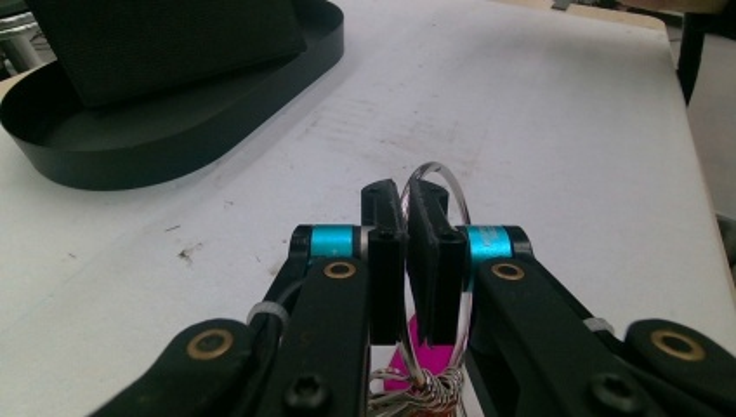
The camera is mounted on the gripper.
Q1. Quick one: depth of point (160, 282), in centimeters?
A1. 18.2 cm

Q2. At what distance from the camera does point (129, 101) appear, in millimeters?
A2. 294 mm

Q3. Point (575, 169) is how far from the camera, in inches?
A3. 10.0 in

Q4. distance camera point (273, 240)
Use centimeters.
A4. 20.3 cm

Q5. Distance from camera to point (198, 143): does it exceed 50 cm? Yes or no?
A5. No

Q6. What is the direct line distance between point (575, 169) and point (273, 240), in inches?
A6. 8.0 in

